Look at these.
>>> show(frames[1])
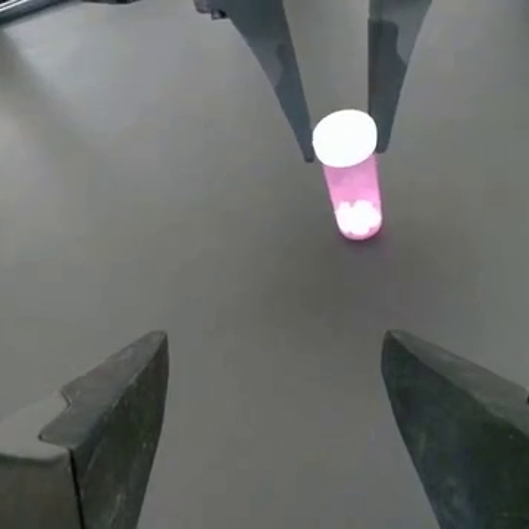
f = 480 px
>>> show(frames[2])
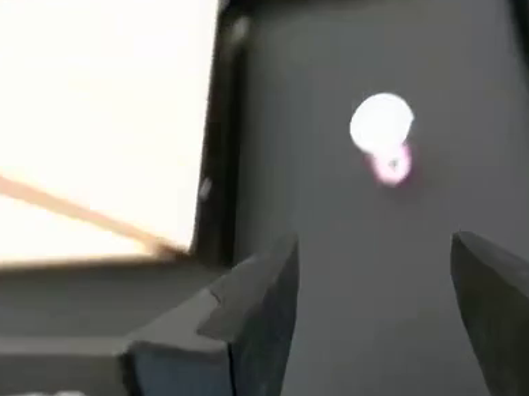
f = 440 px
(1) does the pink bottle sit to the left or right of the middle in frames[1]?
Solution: right
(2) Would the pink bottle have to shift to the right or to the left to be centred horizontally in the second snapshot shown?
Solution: left
